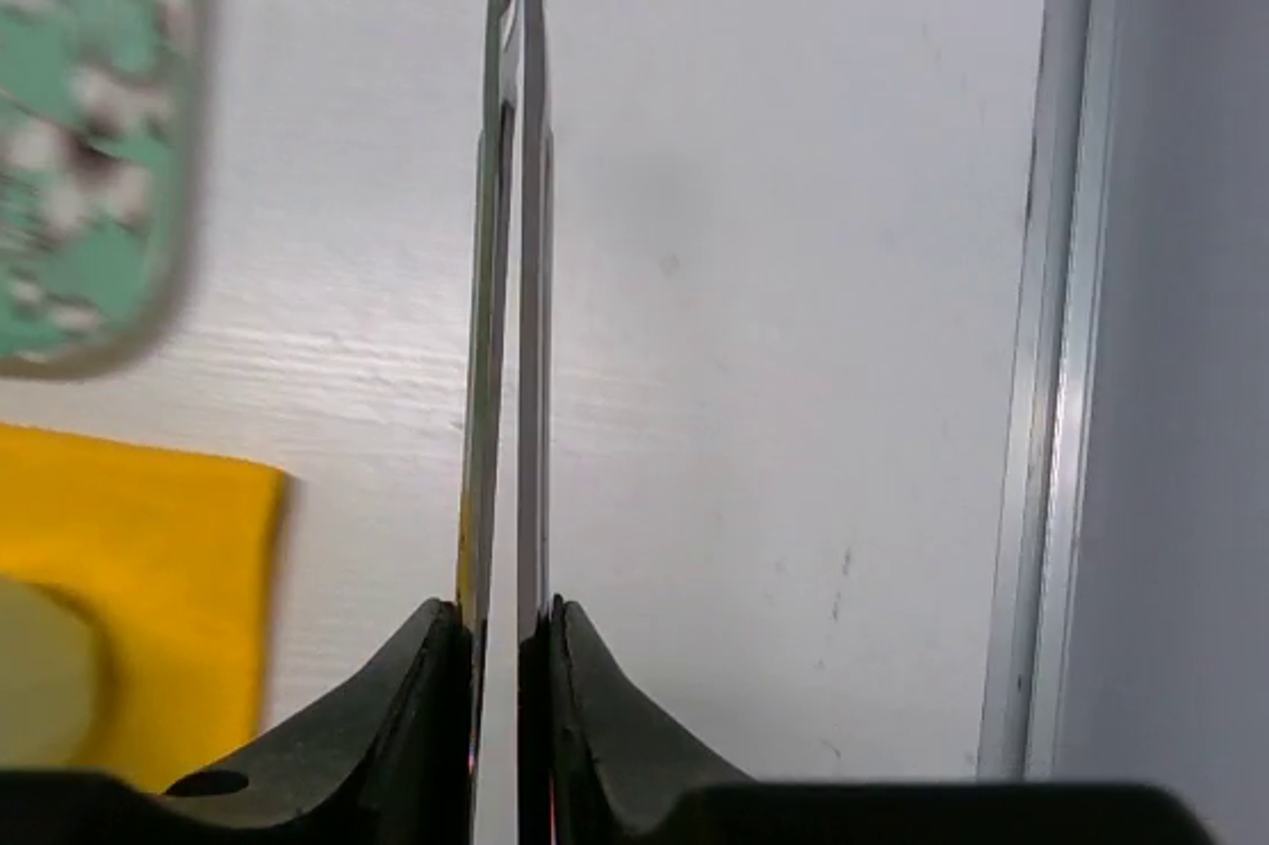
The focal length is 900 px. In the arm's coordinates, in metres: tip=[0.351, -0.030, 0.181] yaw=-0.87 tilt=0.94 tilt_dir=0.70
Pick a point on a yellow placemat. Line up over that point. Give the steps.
Yellow placemat: pixel (153, 538)
Spot straight below the gripper: (521, 594)
Gap right in the picture ~ -0.129 m
Gap up in the picture ~ 0.018 m
Picture right, in the arm's axes = (cos(yaw), sin(yaw)) = (cos(-0.87), sin(-0.87)) = (0.645, -0.764)
Picture up, in the arm's axes = (-sin(yaw), cos(yaw)) = (0.764, 0.645)
Move = gap right * picture right + gap up * picture up = -0.129 * (0.645, -0.764) + 0.018 * (0.764, 0.645) = (-0.069, 0.110) m
New position = tip + move = (0.351, -0.030) + (-0.069, 0.110) = (0.282, 0.080) m
Distance to move = sqrt((-0.069)**2 + 0.110**2) = 0.130 m
Lined up before the move (within 0.02 m)? 0.130 >= 0.02, so no
